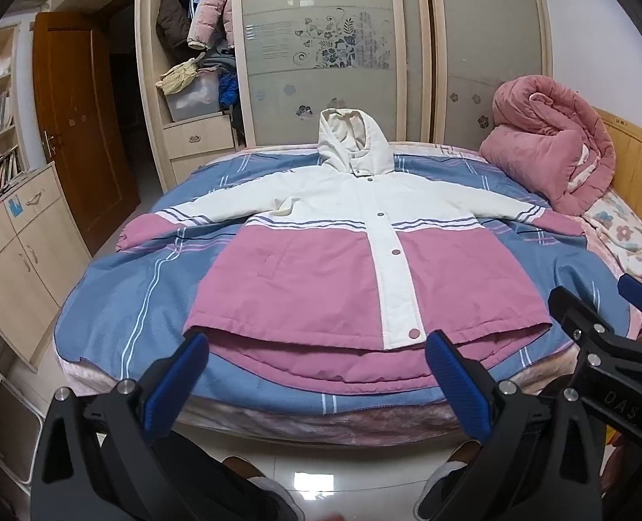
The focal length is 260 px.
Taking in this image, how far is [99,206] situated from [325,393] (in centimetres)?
223.9

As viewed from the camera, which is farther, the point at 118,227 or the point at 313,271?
the point at 118,227

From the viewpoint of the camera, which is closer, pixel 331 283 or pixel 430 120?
pixel 331 283

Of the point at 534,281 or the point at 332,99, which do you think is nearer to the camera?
the point at 534,281

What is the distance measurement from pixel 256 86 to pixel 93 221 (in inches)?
63.45

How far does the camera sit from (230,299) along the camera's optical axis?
1.078ft

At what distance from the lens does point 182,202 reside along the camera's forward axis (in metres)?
0.705

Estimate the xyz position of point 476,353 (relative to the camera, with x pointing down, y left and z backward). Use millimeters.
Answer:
(131, -217, -304)

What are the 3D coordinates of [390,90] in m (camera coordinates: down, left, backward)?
(-0.835, -0.345, -1.067)

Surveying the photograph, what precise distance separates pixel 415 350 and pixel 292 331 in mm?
159

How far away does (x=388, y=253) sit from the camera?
1.427 ft

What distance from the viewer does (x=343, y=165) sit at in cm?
73.4

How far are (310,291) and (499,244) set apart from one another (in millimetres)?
391

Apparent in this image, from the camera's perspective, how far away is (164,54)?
3.265 ft

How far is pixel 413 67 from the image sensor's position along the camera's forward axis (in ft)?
3.264

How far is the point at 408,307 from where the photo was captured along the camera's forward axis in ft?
1.122

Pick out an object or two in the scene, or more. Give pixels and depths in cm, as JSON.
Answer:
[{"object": "bed", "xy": [113, 309], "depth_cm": 35.3}]

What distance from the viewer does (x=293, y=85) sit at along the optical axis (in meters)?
1.063
